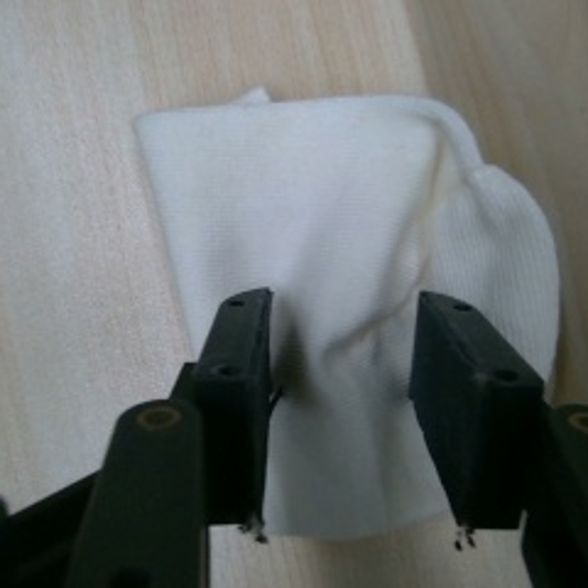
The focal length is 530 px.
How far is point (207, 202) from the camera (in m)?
0.116
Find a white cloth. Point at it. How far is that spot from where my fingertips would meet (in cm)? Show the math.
Where the fingertips would meet: at (333, 325), depth: about 11.2 cm
White cloth: at (336, 202), depth: about 11.3 cm
Forward = object depth - fingertip depth = 11.3 - 11.2 = 0.1 cm
Right of the fingertips: about 0.1 cm
Down from the fingertips: about -2.6 cm
Distance = sqrt(forward^2 + right^2 + down^2) = sqrt(0.1^2 + 0.1^2 + (-2.6)^2) = 2.6 cm
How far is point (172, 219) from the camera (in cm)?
11.6
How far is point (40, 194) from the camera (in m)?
0.119
